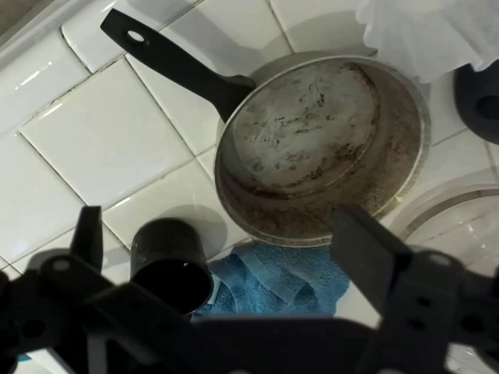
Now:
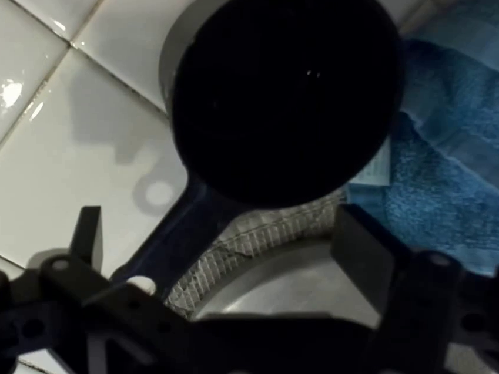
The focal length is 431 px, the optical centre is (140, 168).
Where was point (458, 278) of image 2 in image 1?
on the gripper
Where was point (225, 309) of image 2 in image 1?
hidden
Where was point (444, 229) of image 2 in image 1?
hidden
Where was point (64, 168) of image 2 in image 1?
hidden
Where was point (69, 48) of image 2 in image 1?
hidden
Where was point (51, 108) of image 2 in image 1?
hidden
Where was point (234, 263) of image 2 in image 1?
hidden
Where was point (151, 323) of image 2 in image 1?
on the gripper
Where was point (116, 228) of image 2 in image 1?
hidden
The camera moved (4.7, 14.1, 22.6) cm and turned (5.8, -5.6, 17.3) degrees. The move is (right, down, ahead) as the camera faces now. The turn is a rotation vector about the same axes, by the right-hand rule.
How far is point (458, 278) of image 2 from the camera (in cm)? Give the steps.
In image 1: it moves with the camera, so can't triangulate
Depth ≈ 10.8 cm
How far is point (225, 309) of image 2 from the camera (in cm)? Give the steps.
In image 1: hidden, so can't triangulate
Depth ≈ 21.4 cm
